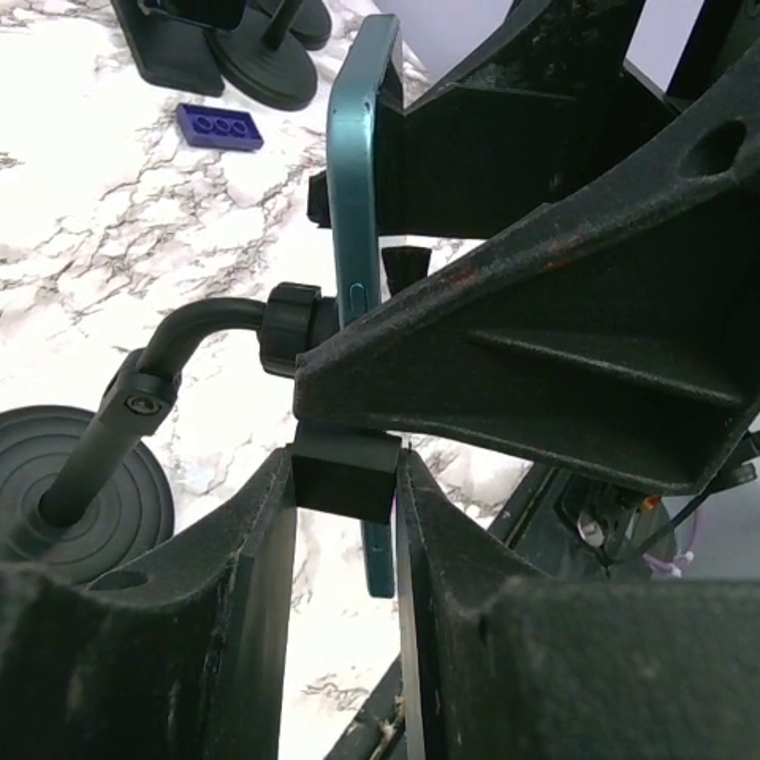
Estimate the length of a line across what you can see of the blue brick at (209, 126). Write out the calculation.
True span: about 6.7 cm
Edges: (177, 123), (258, 132)
Apparent span = sqrt((258 - 177)^2 + (132 - 123)^2) = 81 px
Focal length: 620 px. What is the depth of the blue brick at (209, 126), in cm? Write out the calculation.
Distance = focal length * true span / apparent span = 620 * 6.7 / 81 = 51.3 cm
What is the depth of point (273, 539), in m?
0.103
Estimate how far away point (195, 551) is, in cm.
8.6
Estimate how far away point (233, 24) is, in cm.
49.1
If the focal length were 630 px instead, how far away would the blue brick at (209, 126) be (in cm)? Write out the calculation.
Distance = focal length * true span / apparent span = 630 * 6.7 / 81 = 52.1 cm
